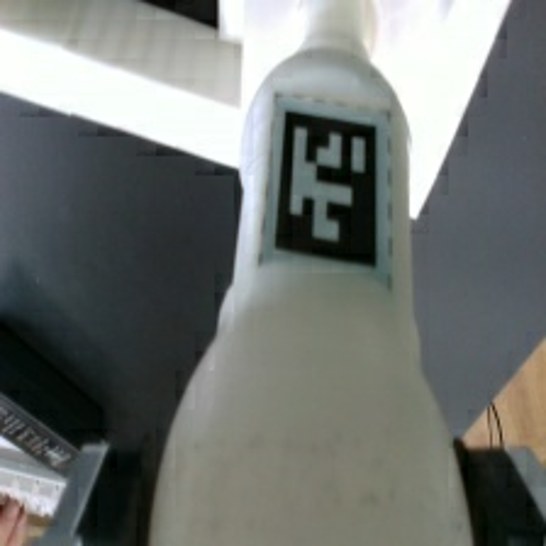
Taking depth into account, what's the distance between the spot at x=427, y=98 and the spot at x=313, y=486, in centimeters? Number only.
13.8
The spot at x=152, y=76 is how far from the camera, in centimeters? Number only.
16.9
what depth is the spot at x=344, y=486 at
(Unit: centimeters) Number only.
6.0
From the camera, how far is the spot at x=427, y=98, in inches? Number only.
6.6
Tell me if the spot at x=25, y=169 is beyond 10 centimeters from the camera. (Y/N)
Y
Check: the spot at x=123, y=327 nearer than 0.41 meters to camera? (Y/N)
Y
